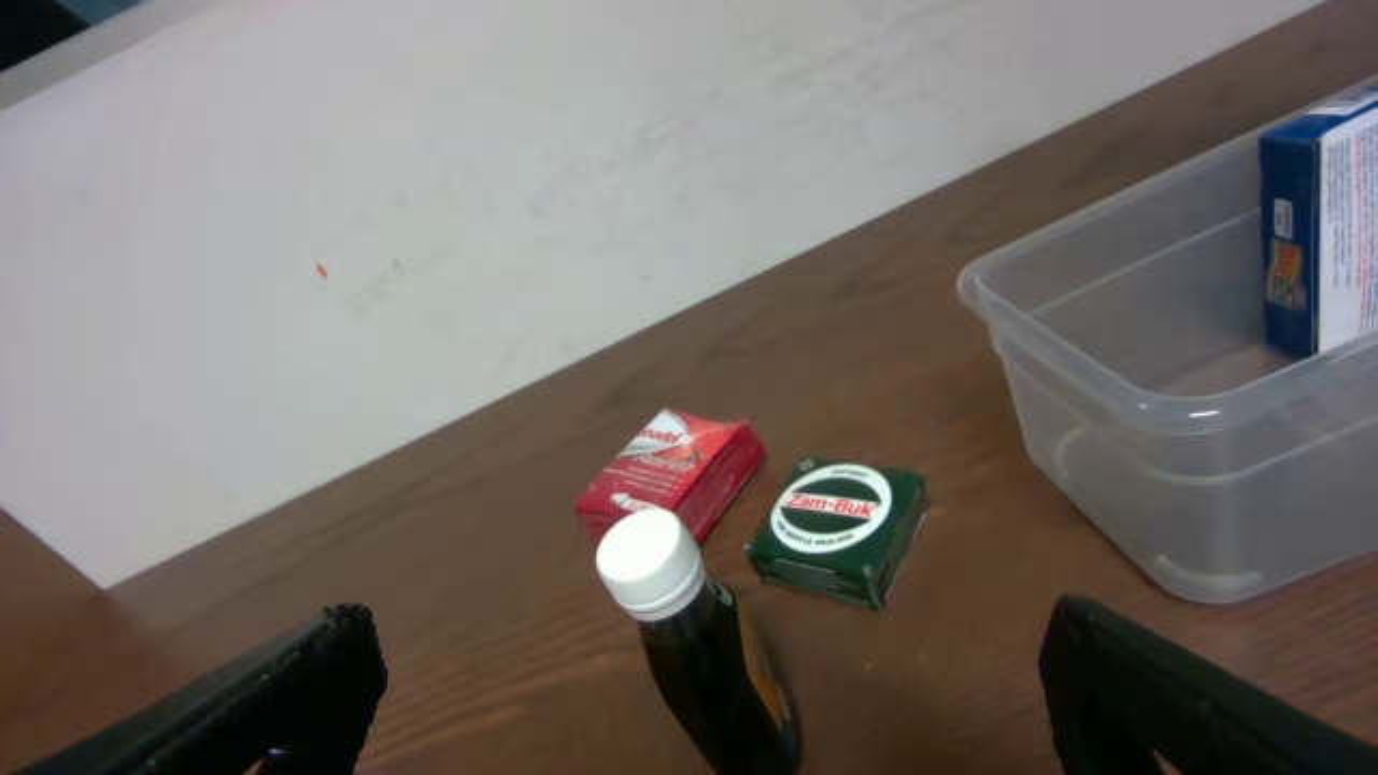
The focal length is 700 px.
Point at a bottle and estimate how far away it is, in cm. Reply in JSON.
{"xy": [711, 659], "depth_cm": 21.9}
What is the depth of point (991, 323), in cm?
26.7
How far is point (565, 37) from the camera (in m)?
0.535
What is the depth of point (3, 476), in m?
0.619
